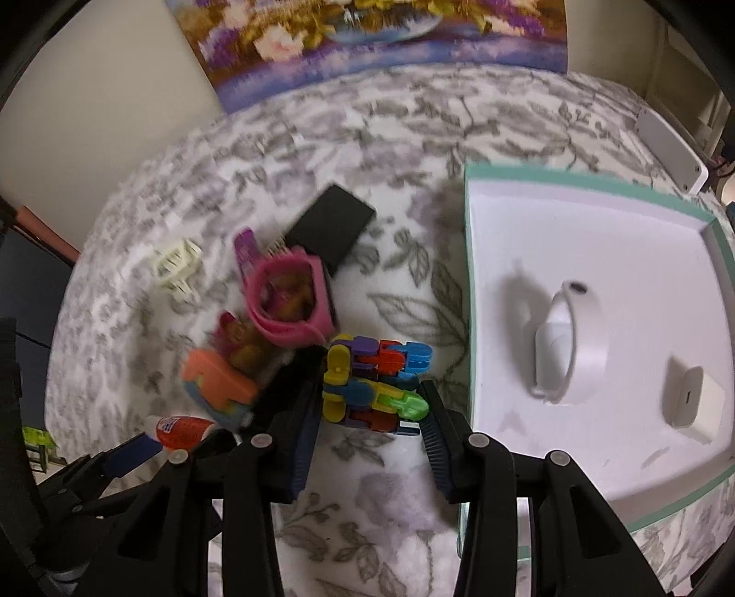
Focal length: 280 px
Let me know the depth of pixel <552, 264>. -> 15.4 cm.
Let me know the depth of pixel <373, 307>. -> 17.9 cm.
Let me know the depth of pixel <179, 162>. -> 36.7 cm.
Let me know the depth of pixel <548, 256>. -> 15.6 cm.
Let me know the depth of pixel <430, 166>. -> 20.7 cm.
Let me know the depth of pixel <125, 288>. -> 27.7 cm.
